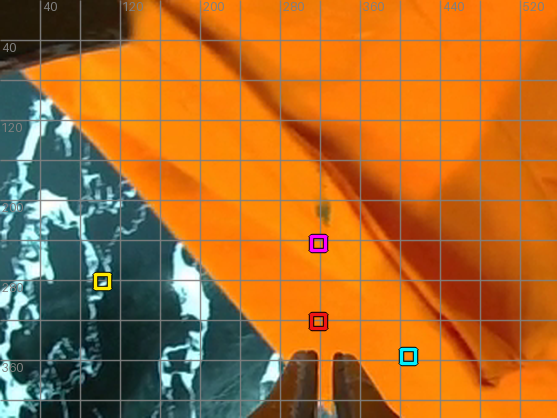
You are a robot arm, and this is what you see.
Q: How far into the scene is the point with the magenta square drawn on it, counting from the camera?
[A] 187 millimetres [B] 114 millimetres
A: [A] 187 millimetres
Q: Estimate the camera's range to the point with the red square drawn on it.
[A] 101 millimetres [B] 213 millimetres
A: [B] 213 millimetres
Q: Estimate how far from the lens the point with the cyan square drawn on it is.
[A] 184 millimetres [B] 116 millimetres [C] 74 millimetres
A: [A] 184 millimetres
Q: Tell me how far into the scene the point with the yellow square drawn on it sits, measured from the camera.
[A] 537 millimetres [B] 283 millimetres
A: [B] 283 millimetres
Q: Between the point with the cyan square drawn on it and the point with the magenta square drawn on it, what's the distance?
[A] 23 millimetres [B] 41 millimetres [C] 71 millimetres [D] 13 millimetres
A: [B] 41 millimetres
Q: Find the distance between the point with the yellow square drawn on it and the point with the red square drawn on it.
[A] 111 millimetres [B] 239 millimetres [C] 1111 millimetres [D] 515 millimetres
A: [A] 111 millimetres
